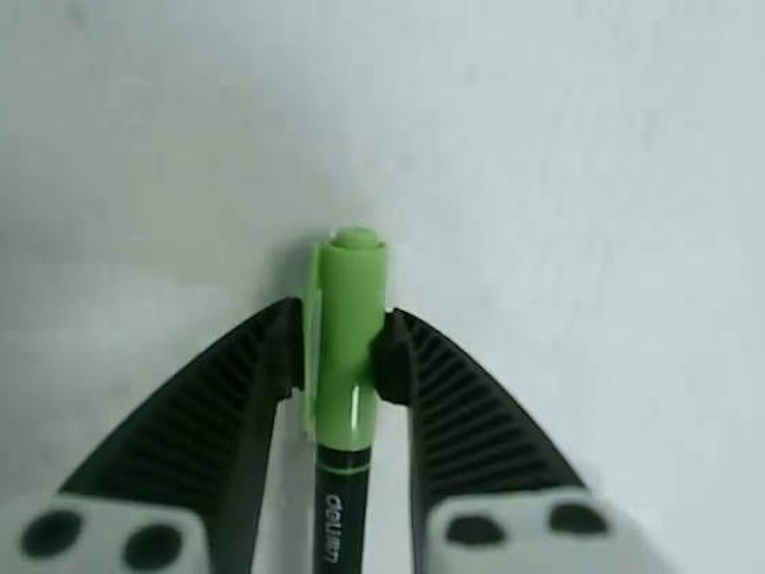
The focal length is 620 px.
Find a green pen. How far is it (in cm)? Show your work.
Location: (347, 269)
Edges: (304, 399), (377, 403)
Size in pixels = √((377 − 304)² + (403 − 399)²) = 73 px
Real size ≈ 1.6 cm
Depth = focal length × real size ÷ size in pixels = 620 × 1.6 ÷ 73 = 13.6 cm
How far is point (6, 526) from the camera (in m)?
0.074
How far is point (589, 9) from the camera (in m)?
0.136
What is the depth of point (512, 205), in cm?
14.8
